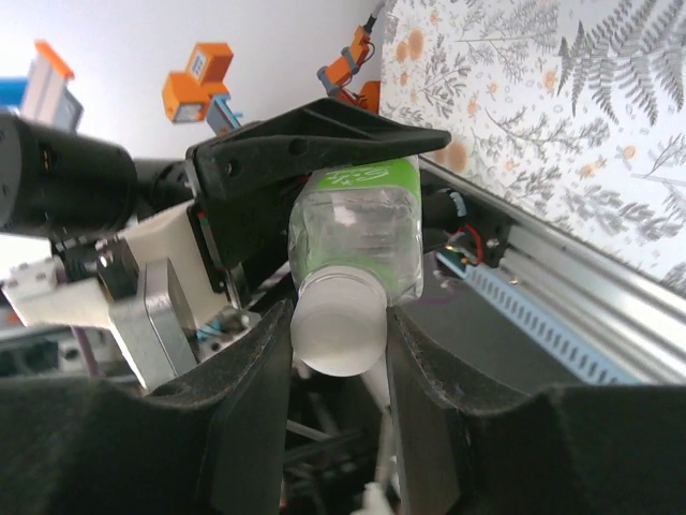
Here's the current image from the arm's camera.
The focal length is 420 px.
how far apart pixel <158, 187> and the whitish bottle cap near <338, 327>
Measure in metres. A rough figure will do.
0.16

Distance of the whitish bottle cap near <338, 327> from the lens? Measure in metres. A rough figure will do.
0.14

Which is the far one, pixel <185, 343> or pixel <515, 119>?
pixel <515, 119>

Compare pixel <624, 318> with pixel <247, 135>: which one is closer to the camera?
pixel <247, 135>

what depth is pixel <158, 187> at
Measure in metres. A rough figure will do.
0.24

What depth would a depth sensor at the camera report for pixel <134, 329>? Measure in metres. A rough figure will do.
0.16

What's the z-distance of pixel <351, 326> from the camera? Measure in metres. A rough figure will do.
0.14

